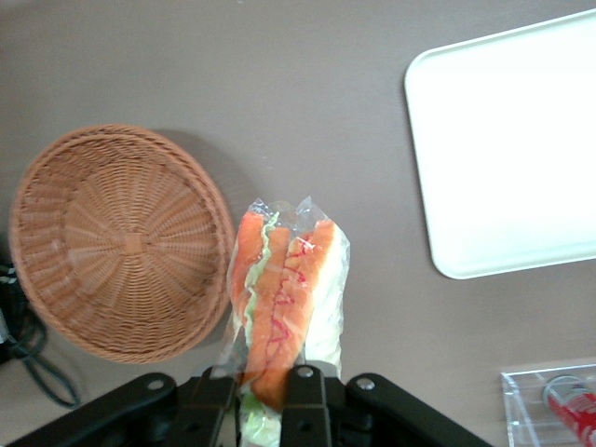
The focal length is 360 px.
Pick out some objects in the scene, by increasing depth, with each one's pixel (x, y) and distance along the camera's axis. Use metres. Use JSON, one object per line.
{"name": "white rectangular tray", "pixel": [503, 124], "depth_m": 0.406}
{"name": "red soda can", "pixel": [569, 398], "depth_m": 0.423}
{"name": "round brown wicker basket", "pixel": [121, 241], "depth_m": 0.470}

